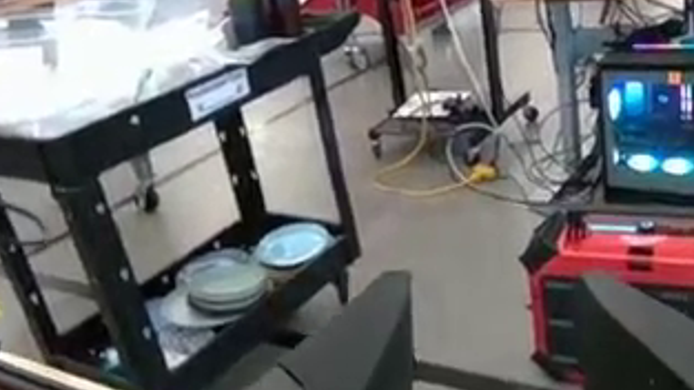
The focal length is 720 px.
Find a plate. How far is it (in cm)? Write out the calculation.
Pixel: (296, 240)
Edge pixels: (258, 247), (327, 247)
Size in the image = 327 − 258 = 69 px
Real size ≈ 20.7 cm
Depth = focal length × real size / size in the image = 720 × 20.7 / 69 = 216.0 cm
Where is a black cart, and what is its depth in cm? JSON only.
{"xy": [65, 160], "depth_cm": 140.3}
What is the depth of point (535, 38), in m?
4.458
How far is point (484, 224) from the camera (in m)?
2.624
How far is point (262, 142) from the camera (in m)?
3.683
